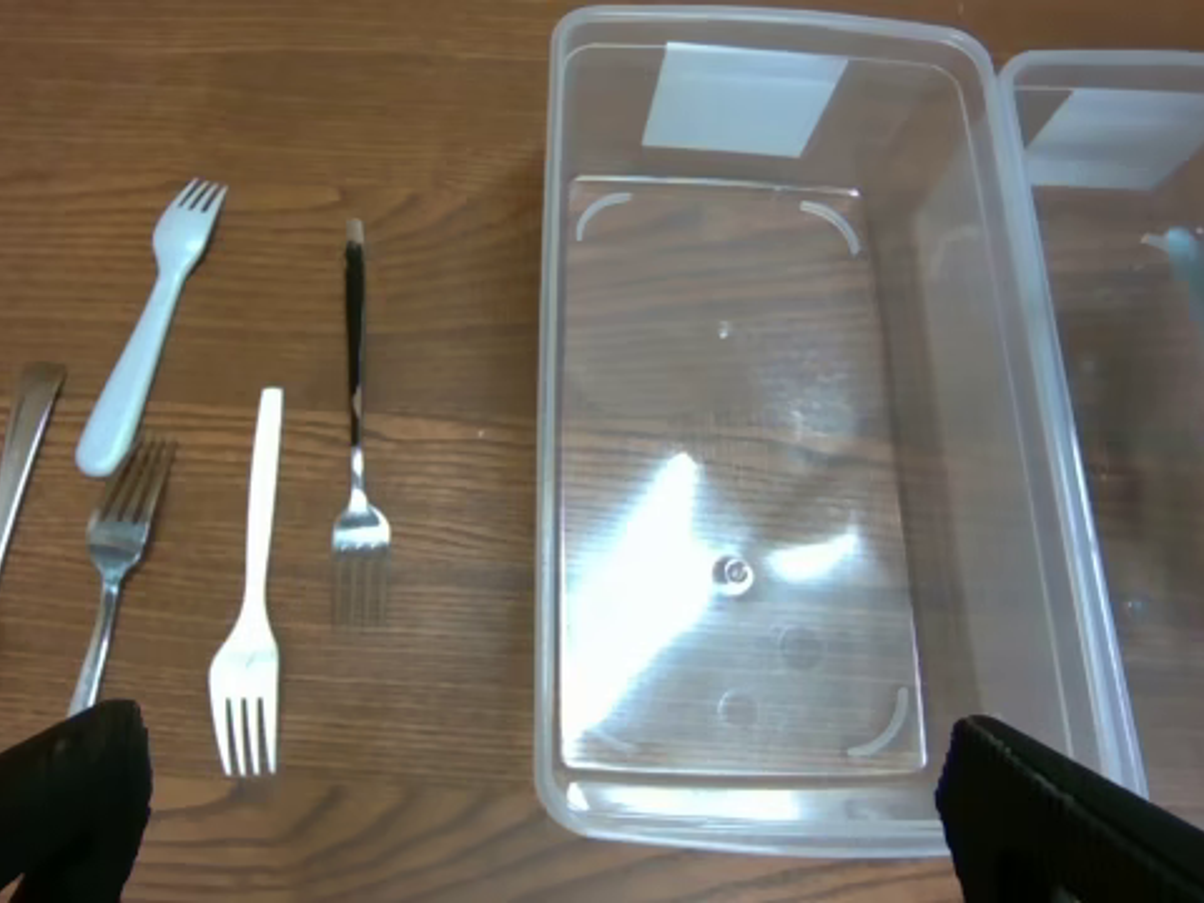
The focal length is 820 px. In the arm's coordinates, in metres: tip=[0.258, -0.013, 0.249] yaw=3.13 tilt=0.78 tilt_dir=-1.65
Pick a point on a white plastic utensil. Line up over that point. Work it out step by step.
White plastic utensil: pixel (186, 221)
Spot straight below the gripper: (506, 730)
Offset right in the image ≈ -0.163 m
Offset up in the image ≈ 0.233 m
Image right, in the arm's axes = (cos(yaw), sin(yaw)) = (cos(3.13), sin(3.13)) = (-1.000, 0.012)
Image up, in the arm's axes = (-sin(yaw), cos(yaw)) = (-0.012, -1.000)
Move = offset right * image right + offset up * image up = -0.163 * (-1.000, 0.012) + 0.233 * (-0.012, -1.000) = (0.160, -0.235) m
Target = tip + move = (0.258, -0.013) + (0.160, -0.235) = (0.418, -0.248) m
Length of the move = sqrt(0.160^2 + (-0.235)^2) = 0.284 m
Lined up before the move (within 0.02 m)? 0.284 >= 0.02, so no
